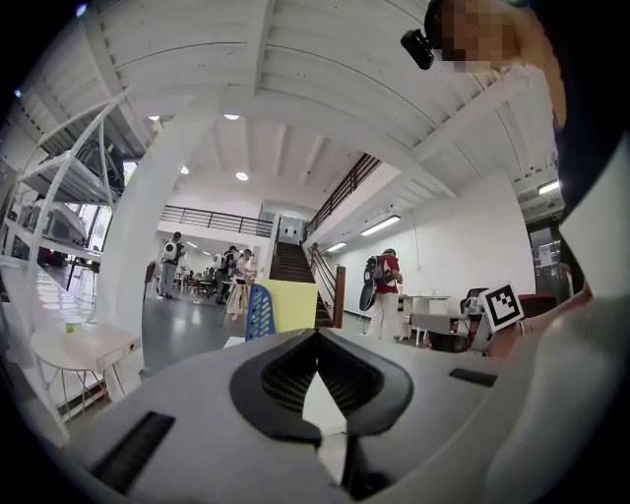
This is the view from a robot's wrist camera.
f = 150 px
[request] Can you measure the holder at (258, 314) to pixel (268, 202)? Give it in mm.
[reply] 7753 mm.
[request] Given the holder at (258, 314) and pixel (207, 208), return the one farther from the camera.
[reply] Pixel (207, 208).
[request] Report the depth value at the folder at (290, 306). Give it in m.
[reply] 0.506 m.
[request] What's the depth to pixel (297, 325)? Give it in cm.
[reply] 48.8 cm.
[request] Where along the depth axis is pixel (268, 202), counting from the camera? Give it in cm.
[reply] 731.9 cm.
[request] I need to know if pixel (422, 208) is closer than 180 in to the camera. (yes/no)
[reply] Yes.
